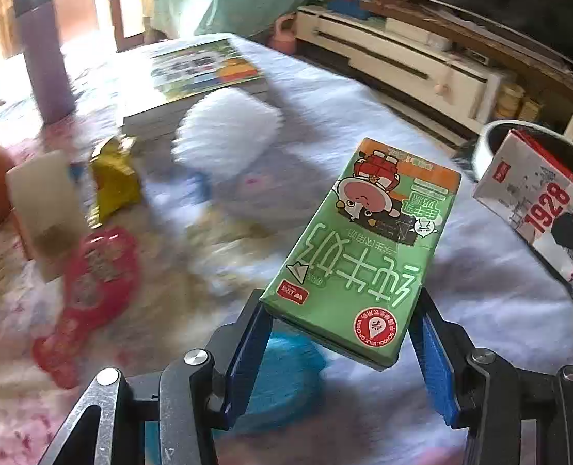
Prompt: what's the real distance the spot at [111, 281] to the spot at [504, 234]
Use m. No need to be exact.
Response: 0.25 metres.

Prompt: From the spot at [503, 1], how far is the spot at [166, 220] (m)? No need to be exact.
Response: 1.33 metres.

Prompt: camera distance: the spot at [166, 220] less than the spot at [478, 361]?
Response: No.

